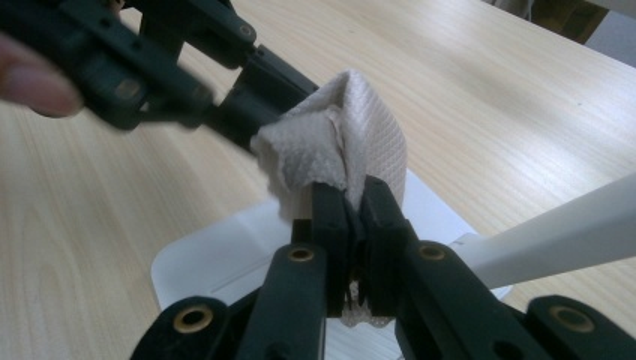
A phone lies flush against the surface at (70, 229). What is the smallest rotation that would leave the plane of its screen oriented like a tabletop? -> 0 deg.
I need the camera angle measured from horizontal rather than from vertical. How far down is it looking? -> 52 deg.
